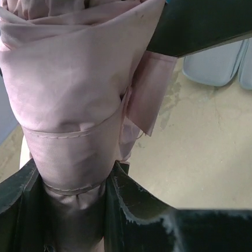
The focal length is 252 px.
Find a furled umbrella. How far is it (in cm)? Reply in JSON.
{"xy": [66, 89], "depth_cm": 7.7}
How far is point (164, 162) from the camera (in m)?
0.442
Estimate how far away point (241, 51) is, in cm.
41.7
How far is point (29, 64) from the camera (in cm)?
7.7
